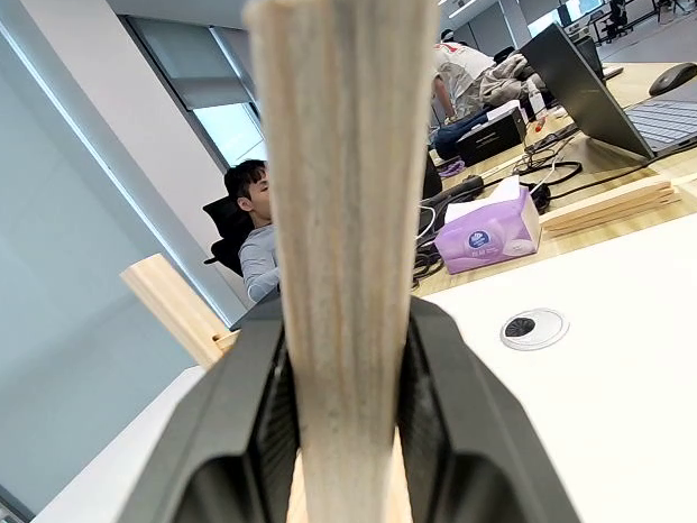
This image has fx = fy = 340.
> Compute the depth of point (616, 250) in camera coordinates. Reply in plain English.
Maybe 34.0 cm.
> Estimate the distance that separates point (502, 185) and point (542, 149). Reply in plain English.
About 45.4 cm apart.
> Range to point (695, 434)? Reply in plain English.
Roughly 17.3 cm.
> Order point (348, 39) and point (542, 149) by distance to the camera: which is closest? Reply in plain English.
Pretty sure it's point (348, 39).
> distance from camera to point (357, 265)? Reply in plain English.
6.4 cm.
